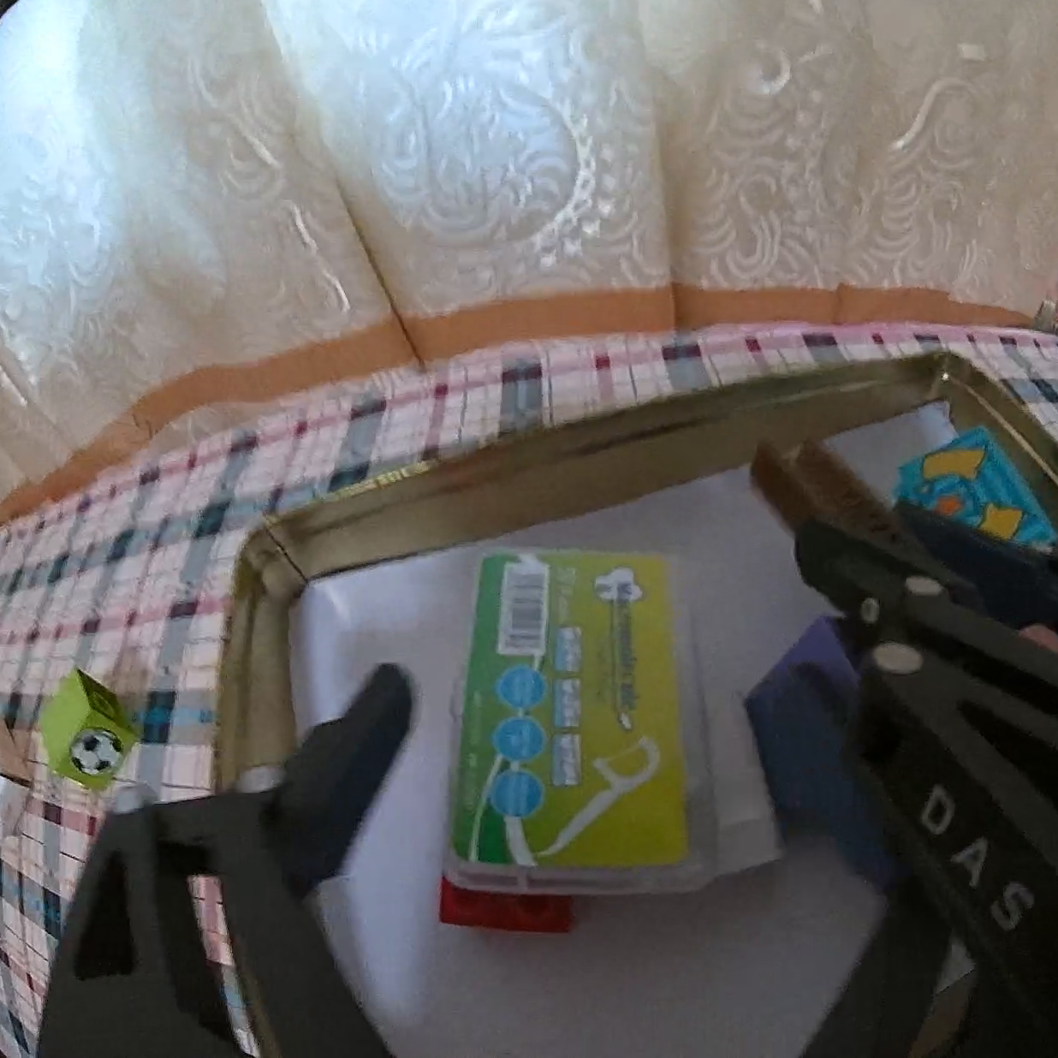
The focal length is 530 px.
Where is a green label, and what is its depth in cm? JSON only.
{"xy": [568, 754], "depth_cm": 9.3}
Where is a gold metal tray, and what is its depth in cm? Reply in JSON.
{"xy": [488, 491], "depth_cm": 16.9}
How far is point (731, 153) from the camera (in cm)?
19.9
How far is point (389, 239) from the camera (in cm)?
21.4
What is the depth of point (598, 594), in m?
0.116
